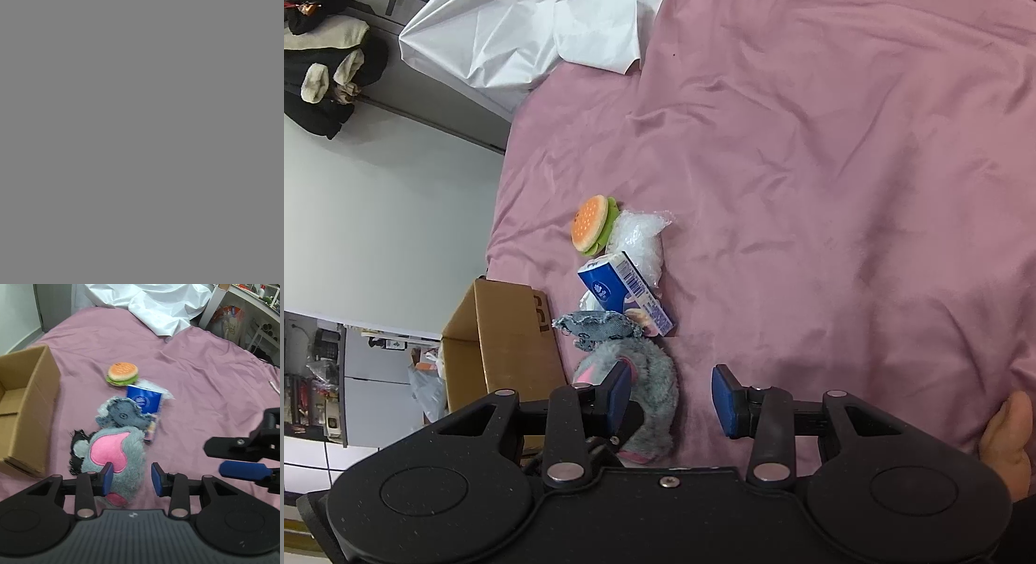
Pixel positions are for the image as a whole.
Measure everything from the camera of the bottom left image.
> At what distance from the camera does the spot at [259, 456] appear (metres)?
Estimated at 0.088 m.
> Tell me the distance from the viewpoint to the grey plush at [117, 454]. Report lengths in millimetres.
Depth: 141 mm.
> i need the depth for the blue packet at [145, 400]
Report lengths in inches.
The blue packet at [145, 400] sits about 8.4 in away.
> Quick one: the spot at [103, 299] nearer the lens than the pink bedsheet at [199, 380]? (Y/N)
N
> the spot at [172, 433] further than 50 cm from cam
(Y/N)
N
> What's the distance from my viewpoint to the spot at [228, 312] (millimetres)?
Approximately 620 mm.
